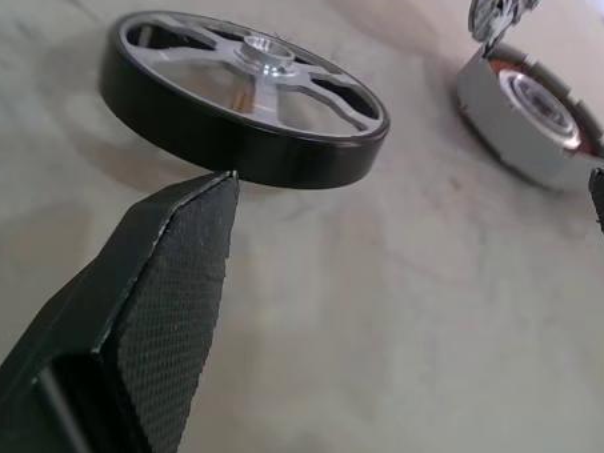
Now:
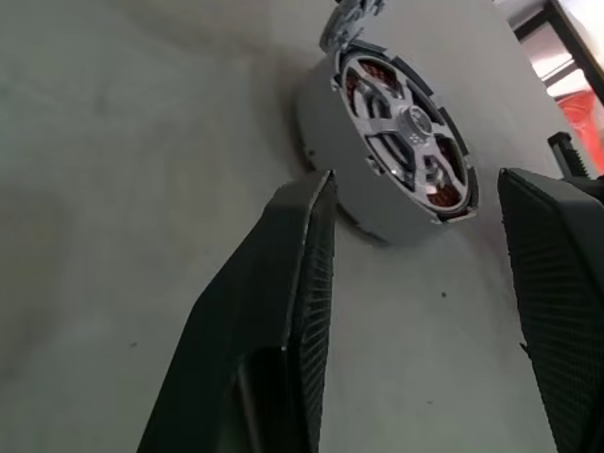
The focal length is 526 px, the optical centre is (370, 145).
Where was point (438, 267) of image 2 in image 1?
[567, 210]
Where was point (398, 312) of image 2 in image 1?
[526, 212]
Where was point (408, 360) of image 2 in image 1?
[533, 239]
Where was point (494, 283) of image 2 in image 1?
out of view
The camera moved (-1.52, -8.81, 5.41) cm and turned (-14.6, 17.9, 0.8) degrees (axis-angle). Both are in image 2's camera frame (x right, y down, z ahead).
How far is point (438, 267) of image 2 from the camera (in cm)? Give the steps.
In image 1: (567, 210)
Lens distortion: small
Corrected for the turn = (567, 210) rotated by (14.6, -17.9, -0.8) degrees = (393, 73)
Shift in y = 73 - 267 = -194 px
Pixels from centre = 73 - 145 = -72 px
Depth = (focal length * move down - pixels from centre * move ahead) / shift = (526 * (-8.81) - (-72) * 5.41) / (-194) = (-4634.06 - (-389.52)) / (-194) = -4244.54 / (-194) = 21.9 cm
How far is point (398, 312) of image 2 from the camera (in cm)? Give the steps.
In image 1: (526, 212)
Lens distortion: small
Corrected for the turn = (526, 212) rotated by (14.6, -17.9, -0.8) degrees = (356, 75)
Shift in y = 75 - 312 = -237 px
Pixels from centre = 75 - 145 = -70 px
Depth = (focal length * move down - pixels from centre * move ahead) / shift = (526 * (-8.81) - (-70) * 5.41) / (-237) = (-4634.06 - (-378.7)) / (-237) = -4255.36 / (-237) = 18.0 cm
